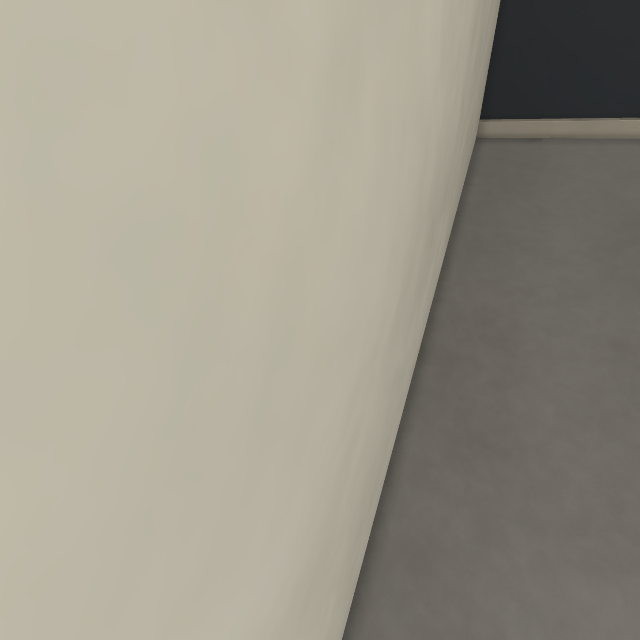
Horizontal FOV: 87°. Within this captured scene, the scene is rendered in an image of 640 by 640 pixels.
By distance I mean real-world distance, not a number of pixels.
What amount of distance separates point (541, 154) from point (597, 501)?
1.42 metres

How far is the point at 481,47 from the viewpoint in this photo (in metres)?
0.96

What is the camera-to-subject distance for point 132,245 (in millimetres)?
95

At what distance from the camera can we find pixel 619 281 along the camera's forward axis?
1111mm

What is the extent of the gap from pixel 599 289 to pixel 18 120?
143.2 centimetres

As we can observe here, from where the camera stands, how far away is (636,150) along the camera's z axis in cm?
141.8

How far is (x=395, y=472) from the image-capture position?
0.94 meters

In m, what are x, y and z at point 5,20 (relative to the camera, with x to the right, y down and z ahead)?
(-0.058, -0.056, 0.063)

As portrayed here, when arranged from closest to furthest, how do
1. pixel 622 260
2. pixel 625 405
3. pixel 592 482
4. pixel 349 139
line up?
1. pixel 349 139
2. pixel 592 482
3. pixel 625 405
4. pixel 622 260

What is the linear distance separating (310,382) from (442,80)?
0.50 meters

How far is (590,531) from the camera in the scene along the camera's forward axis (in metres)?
0.79

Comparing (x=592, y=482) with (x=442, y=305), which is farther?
(x=442, y=305)

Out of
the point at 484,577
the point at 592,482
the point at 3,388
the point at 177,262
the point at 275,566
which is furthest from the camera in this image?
the point at 592,482

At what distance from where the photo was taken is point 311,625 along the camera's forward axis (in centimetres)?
42.8

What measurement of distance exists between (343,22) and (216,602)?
0.32 meters

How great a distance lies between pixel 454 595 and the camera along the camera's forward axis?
2.534 feet

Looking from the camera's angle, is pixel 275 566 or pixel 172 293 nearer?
pixel 172 293

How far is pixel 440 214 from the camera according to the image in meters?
0.86

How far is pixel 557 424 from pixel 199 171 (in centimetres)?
111.2

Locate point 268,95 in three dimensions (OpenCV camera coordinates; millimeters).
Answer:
(-21, -91, 137)

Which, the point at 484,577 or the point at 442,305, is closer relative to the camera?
the point at 484,577

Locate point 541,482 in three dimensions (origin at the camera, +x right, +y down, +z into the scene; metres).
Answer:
(0.562, 0.412, 0.856)

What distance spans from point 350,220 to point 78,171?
198 mm
